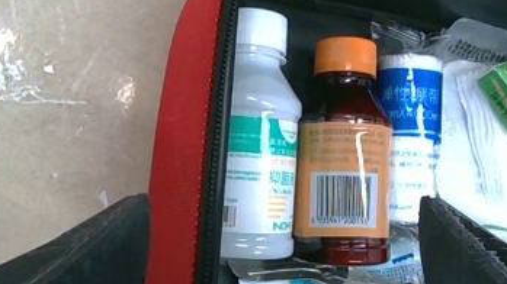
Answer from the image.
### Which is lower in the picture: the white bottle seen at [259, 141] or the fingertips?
The fingertips.

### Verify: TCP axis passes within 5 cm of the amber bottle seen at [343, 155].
No.

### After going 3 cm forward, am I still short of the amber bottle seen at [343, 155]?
Yes.

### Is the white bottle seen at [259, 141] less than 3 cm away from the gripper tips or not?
No.

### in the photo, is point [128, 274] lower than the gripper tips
Yes.

